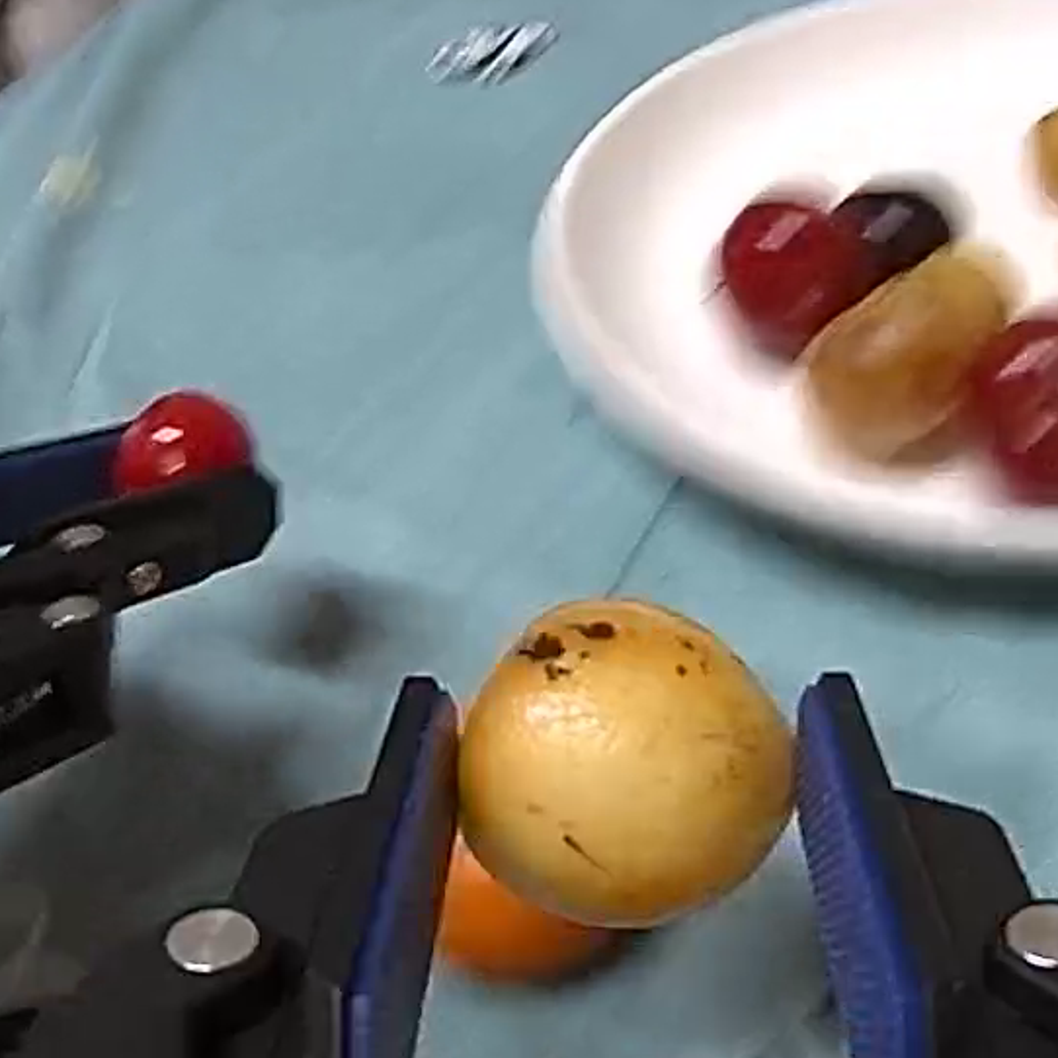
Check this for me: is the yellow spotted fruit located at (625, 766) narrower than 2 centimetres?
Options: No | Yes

No

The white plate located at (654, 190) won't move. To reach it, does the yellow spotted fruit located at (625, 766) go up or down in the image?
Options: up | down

up

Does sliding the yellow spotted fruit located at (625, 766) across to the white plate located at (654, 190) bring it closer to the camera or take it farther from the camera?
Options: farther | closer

farther

